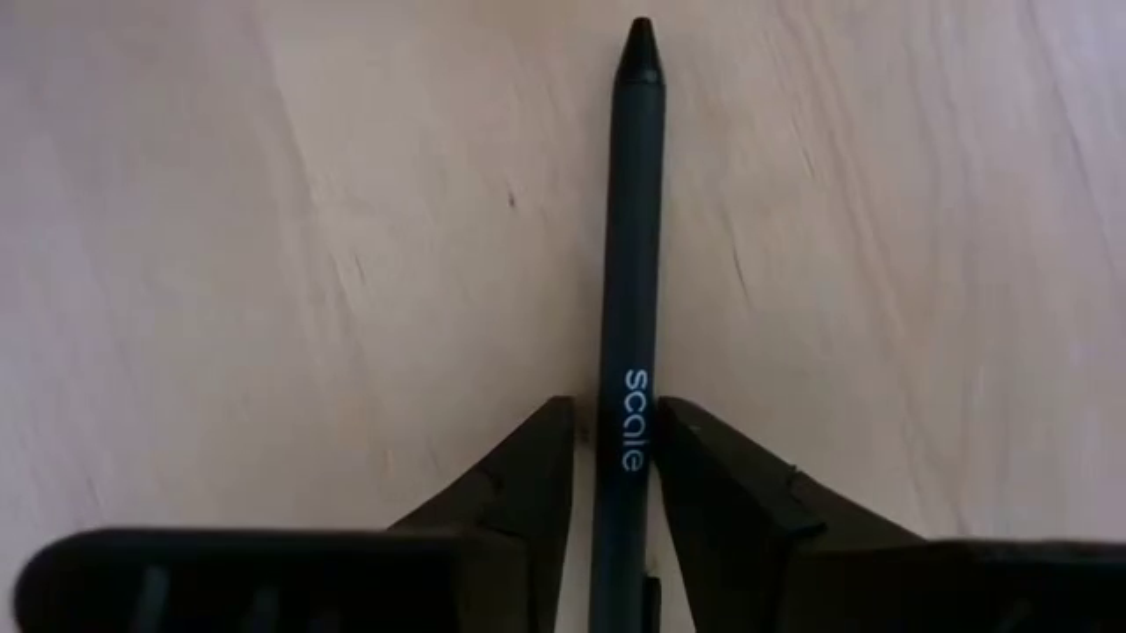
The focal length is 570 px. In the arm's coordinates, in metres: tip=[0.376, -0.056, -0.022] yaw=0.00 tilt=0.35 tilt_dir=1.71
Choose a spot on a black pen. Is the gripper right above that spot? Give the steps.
Black pen: at (627, 403)
Where the gripper would land: (620, 421)
Error right in the picture ≈ 0.001 m
Error up in the picture ≈ 0.006 m
Picture right, in the arm's axes = (cos(yaw), sin(yaw)) = (cos(0.00), sin(0.00)) = (1.000, 0.000)
Picture up, in the arm's axes = (-sin(yaw), cos(yaw)) = (0.000, 1.000)
Move = error right × picture right + error up × picture up = 0.001 × (1.000, 0.000) + 0.006 × (0.000, 1.000) = (0.001, 0.006) m
Target = tip + move = (0.376, -0.056) + (0.001, 0.006) = (0.377, -0.050) m
Distance to move = √(0.001² + 0.006²) = 0.006 m
Lined up (within 0.02 m)? 0.006 < 0.02, so yes
